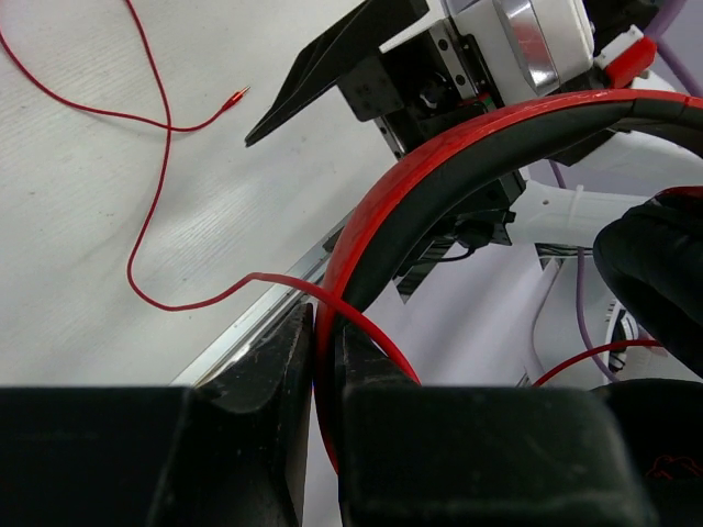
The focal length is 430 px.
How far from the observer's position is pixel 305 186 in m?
0.496

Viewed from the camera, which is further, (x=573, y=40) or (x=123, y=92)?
(x=123, y=92)

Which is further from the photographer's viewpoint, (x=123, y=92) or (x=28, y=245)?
(x=123, y=92)

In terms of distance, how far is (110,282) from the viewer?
0.372 metres

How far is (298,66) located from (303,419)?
23.9 cm

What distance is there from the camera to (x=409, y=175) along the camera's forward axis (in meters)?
0.110

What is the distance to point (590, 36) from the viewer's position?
0.600 feet

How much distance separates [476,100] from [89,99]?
30.7 centimetres

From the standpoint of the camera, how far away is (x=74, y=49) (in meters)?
0.340

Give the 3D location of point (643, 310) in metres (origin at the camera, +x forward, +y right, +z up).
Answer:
(0.145, 0.102, -0.014)

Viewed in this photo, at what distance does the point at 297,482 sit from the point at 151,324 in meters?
0.355

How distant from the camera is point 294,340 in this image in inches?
4.11

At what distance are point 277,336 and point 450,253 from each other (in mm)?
600

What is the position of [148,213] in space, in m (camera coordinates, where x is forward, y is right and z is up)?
(0.387, -0.175, 0.049)

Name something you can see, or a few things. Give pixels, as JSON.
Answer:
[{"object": "red band", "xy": [439, 153]}]

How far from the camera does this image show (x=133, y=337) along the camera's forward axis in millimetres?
388

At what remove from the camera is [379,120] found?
0.299m

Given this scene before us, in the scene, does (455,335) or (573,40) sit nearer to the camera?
(573,40)
